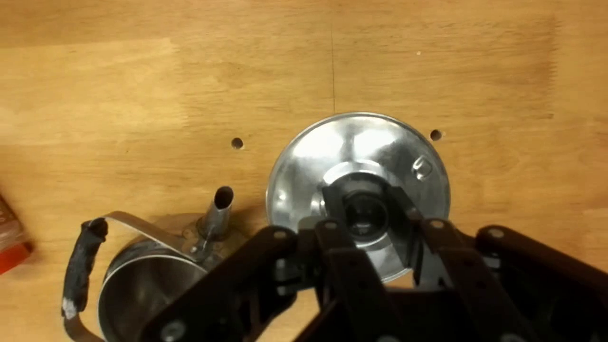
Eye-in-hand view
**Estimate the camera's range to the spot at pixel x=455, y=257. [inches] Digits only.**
3.9

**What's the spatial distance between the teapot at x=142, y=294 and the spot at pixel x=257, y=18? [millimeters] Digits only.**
224

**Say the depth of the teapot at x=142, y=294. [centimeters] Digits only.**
26.5

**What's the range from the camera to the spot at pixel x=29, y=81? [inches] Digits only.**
10.7

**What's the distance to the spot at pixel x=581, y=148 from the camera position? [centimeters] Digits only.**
26.4

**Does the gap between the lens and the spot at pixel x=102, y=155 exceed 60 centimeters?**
no

